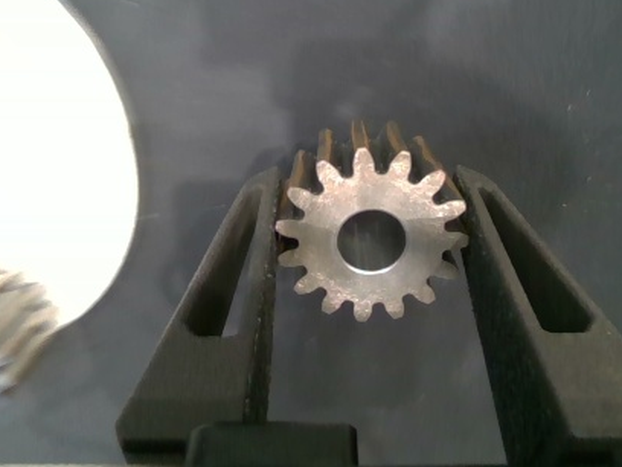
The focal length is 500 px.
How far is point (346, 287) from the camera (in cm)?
11.0
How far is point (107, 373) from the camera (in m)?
0.18
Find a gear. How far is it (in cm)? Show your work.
Location: (389, 197)
Opposite edges: (286, 196), (456, 246)
Apparent size = sqrt((456 - 286)^2 + (246 - 196)^2) = 177 px
Actual size ≈ 3.7 cm
Depth = focal length * actual size / apparent size = 500 * 3.7 / 177 = 10.5 cm
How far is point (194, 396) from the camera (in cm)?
6.8
